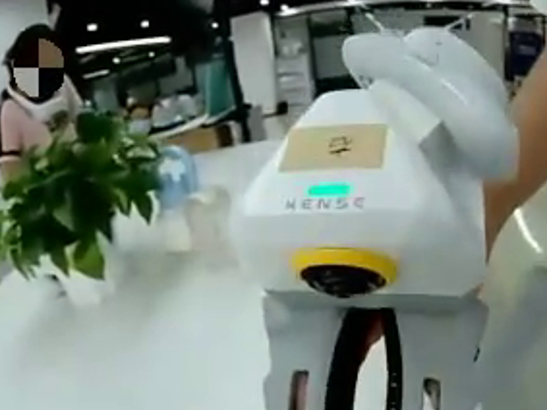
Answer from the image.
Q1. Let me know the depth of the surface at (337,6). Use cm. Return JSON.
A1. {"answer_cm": 578.0}

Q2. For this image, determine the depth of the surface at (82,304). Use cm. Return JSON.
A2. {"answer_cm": 72.5}

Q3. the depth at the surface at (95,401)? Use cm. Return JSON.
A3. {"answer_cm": 45.8}

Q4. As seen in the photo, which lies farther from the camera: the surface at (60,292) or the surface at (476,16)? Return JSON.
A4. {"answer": "surface at (476,16)"}

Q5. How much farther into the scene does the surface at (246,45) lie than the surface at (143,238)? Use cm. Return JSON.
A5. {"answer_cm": 523.0}

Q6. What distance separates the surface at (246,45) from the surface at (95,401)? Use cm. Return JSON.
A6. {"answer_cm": 638.4}

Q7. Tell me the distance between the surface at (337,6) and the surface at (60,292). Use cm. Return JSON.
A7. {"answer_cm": 609.5}

